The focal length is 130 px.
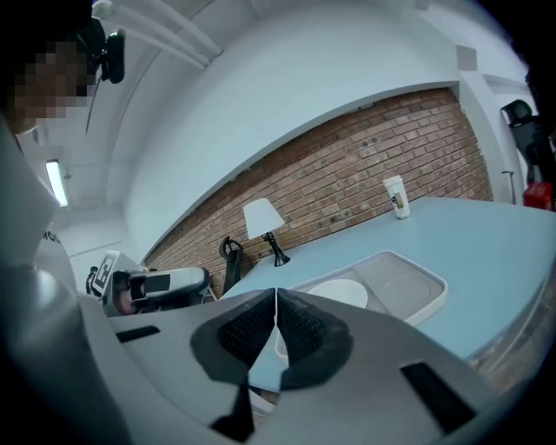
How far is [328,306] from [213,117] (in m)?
1.32

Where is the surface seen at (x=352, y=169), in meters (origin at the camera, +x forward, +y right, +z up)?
(0.729, 0.463, 0.339)

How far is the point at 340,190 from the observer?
77.9cm

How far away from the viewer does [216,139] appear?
2.827 ft

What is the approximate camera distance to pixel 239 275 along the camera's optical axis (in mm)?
727

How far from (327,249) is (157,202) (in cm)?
196.0

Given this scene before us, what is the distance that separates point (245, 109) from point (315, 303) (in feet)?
3.66

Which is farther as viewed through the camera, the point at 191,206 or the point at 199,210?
the point at 199,210

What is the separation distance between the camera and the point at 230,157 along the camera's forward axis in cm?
85.1

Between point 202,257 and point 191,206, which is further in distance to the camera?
point 202,257

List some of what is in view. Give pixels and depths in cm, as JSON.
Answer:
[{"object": "brick wall", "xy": [348, 182], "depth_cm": 75.1}]

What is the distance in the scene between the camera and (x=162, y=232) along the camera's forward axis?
1.40m

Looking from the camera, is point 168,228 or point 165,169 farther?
point 168,228

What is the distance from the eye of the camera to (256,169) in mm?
942

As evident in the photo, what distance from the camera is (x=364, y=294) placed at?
23.5 centimetres

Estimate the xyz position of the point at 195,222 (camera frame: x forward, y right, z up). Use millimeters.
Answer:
(1281, -889, 10)

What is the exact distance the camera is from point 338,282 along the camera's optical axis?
1.050 feet

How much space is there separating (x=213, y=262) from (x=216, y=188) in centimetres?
78.2
